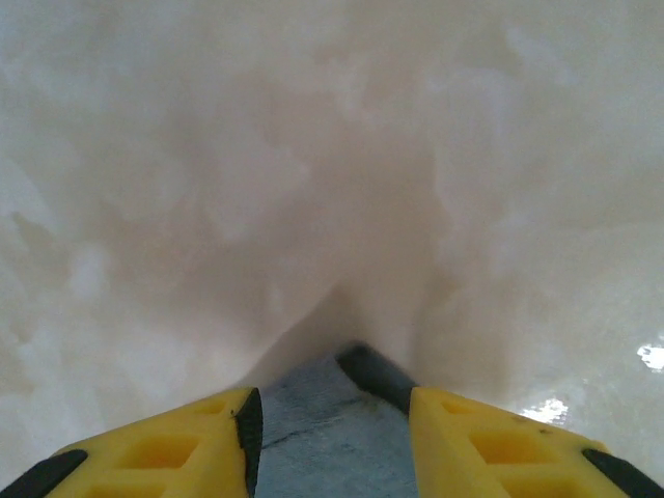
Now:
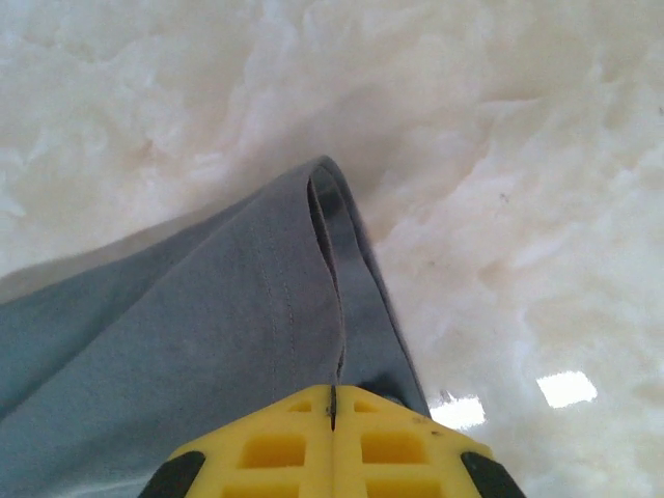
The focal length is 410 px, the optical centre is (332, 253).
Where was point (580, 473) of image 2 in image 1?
out of view
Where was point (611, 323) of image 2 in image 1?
out of view
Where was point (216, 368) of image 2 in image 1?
out of view
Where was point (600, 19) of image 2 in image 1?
out of view
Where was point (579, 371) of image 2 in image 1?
out of view
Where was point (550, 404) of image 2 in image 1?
out of view
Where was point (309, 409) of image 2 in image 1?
on the gripper
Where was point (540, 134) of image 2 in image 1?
out of view
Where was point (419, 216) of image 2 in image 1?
out of view
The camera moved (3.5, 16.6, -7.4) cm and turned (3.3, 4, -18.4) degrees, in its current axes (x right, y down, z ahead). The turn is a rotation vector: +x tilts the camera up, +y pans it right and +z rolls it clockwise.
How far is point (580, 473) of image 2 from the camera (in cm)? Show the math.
Match in image 1: out of view, so can't triangulate
Depth ≈ 17.2 cm
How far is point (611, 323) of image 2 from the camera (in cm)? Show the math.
Match in image 1: out of view, so can't triangulate
Depth ≈ 16.2 cm
